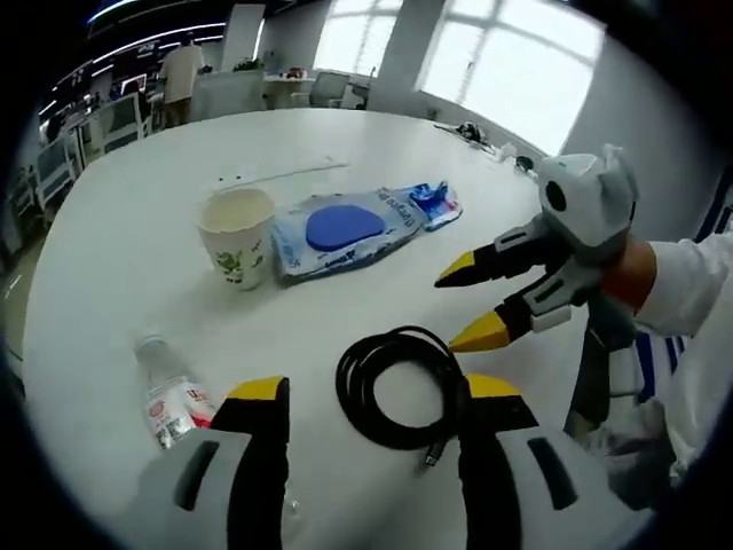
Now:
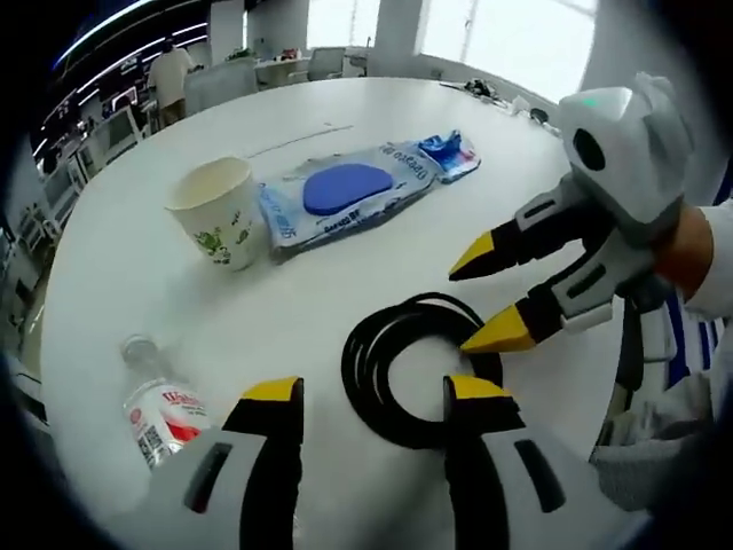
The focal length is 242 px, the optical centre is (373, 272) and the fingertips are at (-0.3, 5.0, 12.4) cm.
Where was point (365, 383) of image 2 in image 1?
[355, 393]
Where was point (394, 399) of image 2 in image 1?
[379, 408]
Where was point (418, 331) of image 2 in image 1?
[399, 356]
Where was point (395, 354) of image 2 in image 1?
[380, 372]
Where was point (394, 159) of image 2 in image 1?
[387, 205]
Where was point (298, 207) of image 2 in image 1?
[301, 240]
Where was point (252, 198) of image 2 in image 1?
[268, 229]
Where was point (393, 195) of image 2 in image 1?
[384, 240]
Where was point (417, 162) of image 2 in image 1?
[407, 210]
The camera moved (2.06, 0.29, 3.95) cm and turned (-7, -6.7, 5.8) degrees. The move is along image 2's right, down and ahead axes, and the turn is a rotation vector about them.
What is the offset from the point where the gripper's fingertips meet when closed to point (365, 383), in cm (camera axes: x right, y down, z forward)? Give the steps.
Same point in image 1: (355, 393)
Lens distortion: small
Corrected for the turn = (355, 393) rotated by (7, 6.7, -5.8) degrees = (394, 358)
Disparity in x = 394 - 365 = 29 px
Pixels from centre = 394 - 373 = 21 px
Depth = (focal length · move right - pixels from centre · move ahead) / disparity = (242 · 2.06 - 21 · 3.95) / 29 = (498.52 - 82.95) / 29 = 415.57 / 29 = 14.3 cm
Right of the camera ≈ -0.5 cm
Down from the camera ≈ 7.1 cm
Offset = (right, down, depth) - fingertips = (-0.5, 7.1, 14.3) - (-0.3, 5.0, 12.4) = (-0.2, 2.1, 1.9) cm
Would the fingertips close on that exact spot? no
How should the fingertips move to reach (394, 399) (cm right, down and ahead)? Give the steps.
Same point in image 1: (379, 408)
Lens distortion: too large to triangulate
Estimated depth ≈ 13.7 cm
Right of the camera ≈ 1.3 cm
Down from the camera ≈ 8.0 cm
Offset = (right, down, depth) - fingertips = (1.3, 8.0, 13.7) - (-0.3, 5.0, 12.4) = (1.6, 3.0, 1.3) cm
Would the fingertips close on that exact spot? no
